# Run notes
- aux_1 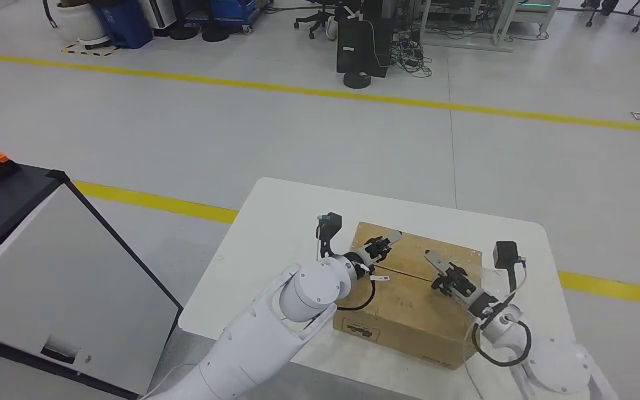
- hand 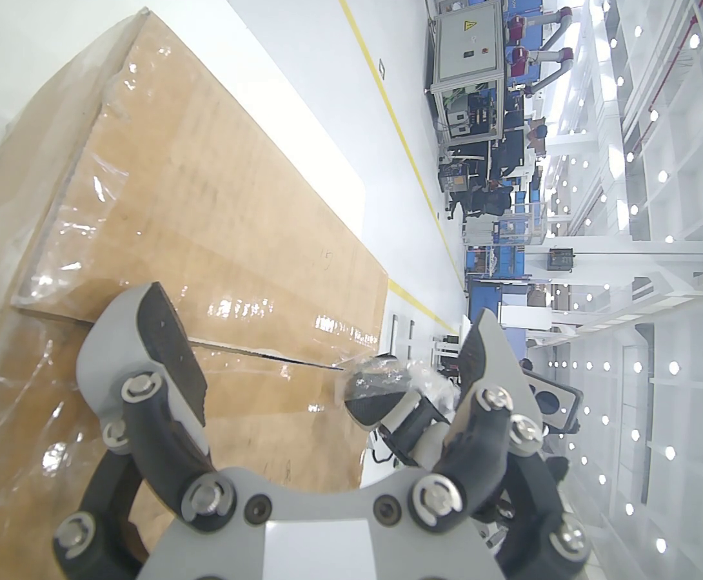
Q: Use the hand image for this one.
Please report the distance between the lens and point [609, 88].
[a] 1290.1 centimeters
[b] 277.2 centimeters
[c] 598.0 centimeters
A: c
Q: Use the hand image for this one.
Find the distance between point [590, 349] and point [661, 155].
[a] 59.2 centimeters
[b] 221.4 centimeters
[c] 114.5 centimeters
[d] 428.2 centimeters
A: d
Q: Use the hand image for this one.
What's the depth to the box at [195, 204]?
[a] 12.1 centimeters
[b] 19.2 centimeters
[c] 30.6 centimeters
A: a
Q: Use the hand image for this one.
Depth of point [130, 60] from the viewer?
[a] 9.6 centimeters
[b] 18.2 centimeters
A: a
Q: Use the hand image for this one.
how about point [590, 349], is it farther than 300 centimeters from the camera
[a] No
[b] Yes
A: b
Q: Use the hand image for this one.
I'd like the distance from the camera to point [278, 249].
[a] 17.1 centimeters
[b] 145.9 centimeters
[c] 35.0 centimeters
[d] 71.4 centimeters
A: a
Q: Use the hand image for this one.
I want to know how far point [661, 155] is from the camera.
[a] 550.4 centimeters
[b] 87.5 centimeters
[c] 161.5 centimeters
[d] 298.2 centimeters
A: a
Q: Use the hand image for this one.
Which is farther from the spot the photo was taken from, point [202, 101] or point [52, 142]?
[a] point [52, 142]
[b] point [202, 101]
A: b
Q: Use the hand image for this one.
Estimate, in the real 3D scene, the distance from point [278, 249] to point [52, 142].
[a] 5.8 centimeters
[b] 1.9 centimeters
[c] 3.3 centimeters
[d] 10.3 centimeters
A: d
